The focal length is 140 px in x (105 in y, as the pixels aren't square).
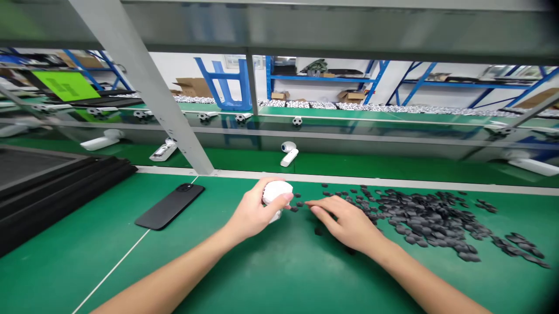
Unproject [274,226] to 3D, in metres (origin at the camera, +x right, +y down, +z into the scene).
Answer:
(-0.021, 0.218, 0.324)

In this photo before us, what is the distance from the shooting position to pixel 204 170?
0.43m

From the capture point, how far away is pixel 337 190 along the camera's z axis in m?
0.42

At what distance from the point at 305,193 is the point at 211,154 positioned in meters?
0.70

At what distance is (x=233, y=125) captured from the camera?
152.2cm

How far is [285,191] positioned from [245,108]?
111.5 centimetres

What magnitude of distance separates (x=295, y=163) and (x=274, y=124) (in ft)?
1.85

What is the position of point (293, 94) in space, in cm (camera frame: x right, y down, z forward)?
(19.6, -169.5, 271.9)

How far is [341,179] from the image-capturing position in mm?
456

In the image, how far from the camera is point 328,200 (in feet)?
0.96

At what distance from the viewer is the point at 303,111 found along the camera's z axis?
7.108 ft

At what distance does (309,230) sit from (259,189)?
7.45 inches

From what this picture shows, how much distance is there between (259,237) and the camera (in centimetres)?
31.2

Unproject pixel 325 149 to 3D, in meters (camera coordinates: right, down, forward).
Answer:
(0.197, -0.053, 0.643)

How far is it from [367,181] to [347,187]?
8.8cm

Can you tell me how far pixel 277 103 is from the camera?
7.250ft

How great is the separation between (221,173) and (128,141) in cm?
67.1

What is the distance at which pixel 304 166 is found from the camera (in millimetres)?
518
